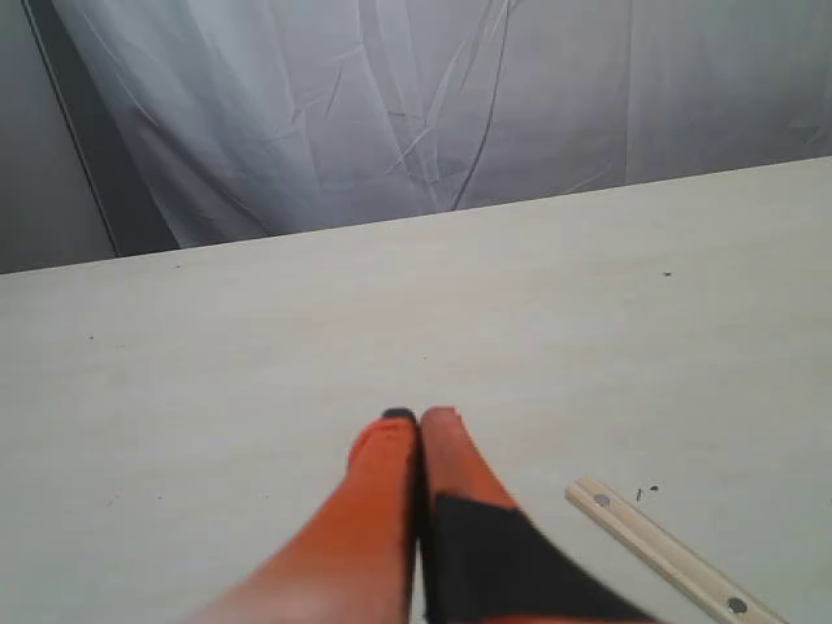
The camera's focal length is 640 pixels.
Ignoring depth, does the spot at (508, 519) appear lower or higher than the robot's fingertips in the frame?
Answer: lower
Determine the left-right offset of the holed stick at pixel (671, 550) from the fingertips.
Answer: 12.0 cm to the right
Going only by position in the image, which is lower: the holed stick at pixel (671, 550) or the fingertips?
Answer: the holed stick at pixel (671, 550)
